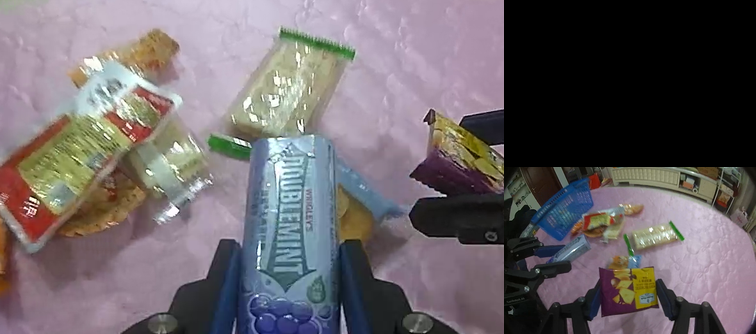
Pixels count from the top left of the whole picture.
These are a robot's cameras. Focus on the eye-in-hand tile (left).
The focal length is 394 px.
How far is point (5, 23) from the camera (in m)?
0.332
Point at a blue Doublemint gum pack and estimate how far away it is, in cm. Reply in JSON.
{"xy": [291, 249], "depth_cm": 11.1}
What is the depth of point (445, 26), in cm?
37.4
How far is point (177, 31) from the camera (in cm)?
33.3
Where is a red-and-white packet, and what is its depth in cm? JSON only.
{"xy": [76, 160], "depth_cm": 21.9}
